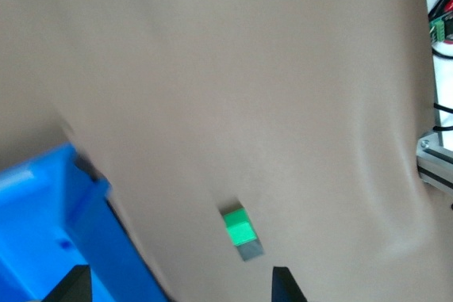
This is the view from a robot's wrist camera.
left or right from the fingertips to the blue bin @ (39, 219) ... Left
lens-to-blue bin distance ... 47 cm
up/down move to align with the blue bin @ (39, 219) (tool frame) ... Down 4 cm
